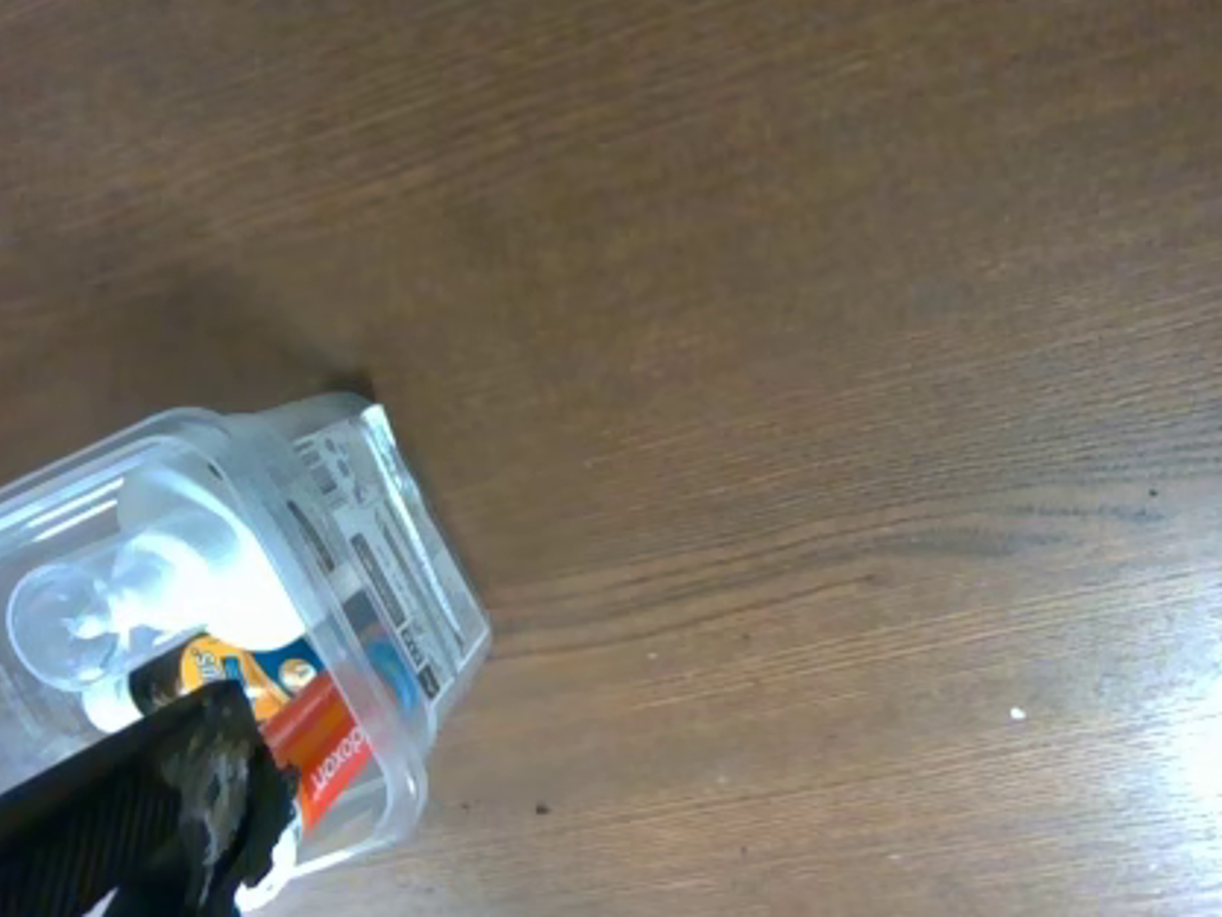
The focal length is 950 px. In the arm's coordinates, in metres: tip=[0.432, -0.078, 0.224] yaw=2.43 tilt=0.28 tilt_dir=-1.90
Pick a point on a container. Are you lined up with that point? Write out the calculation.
Container: at (232, 525)
Spot straight below the gripper: (793, 379)
Offset right in the picture ≈ -0.141 m
Offset up in the picture ≈ -0.026 m
Picture right, in the arm's axes = (cos(yaw), sin(yaw)) = (cos(2.43), sin(2.43)) = (-0.757, 0.653)
Picture up, in the arm's axes = (-sin(yaw), cos(yaw)) = (-0.653, -0.757)
Move = offset right * picture right + offset up * picture up = -0.141 * (-0.757, 0.653) + (-0.026) * (-0.653, -0.757) = (0.124, -0.072) m
Goal = tip + move = (0.432, -0.078) + (0.124, -0.072) = (0.556, -0.150) m
Length of the move = sqrt(0.124^2 + (-0.072)^2) = 0.143 m
Lined up (within 0.02 m)? 0.143 >= 0.02, so no
